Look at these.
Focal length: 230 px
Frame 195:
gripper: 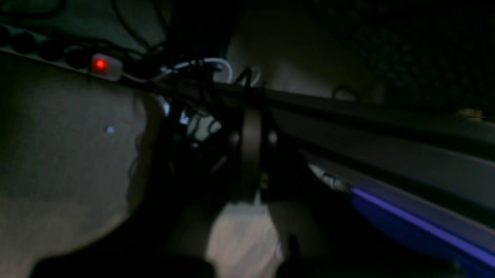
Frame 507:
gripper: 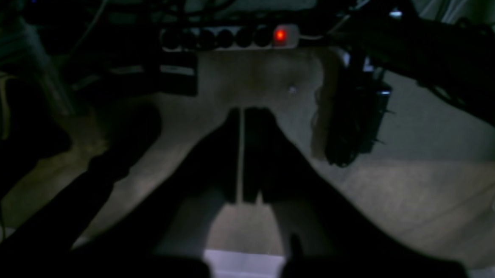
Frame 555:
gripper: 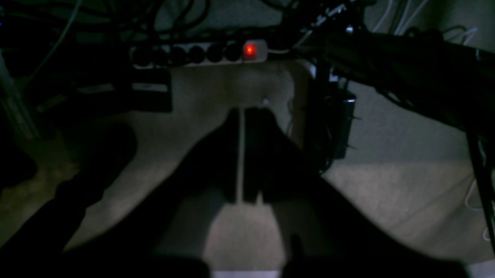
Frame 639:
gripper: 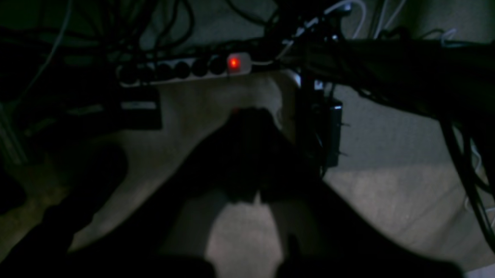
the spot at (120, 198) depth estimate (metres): 0.752
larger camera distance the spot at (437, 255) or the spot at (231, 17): spot at (437, 255)
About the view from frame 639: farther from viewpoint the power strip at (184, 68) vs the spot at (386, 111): spot at (386, 111)
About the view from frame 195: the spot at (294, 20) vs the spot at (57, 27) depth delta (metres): 0.278
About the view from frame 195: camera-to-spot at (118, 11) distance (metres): 0.530
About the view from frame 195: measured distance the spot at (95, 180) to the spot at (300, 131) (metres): 0.585
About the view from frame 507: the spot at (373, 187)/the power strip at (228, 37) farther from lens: spot at (373, 187)
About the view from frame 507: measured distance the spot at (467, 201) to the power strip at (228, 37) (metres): 0.943
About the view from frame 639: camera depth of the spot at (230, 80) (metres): 0.621
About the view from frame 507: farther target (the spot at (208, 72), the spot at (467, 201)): spot at (467, 201)
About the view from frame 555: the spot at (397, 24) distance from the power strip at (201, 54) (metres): 0.481
